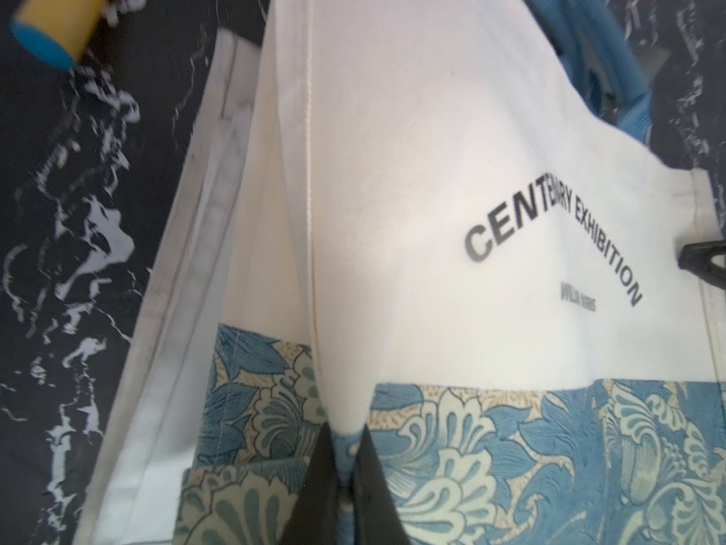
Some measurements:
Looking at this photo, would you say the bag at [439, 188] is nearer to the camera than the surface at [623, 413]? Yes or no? Yes.
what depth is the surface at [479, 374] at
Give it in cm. 11.9 cm.
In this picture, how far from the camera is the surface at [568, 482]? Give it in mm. 137 mm.
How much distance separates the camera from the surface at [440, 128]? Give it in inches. 4.0 in.
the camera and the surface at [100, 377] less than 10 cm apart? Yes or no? No.
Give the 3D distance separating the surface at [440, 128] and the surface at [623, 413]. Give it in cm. 19.0 cm.
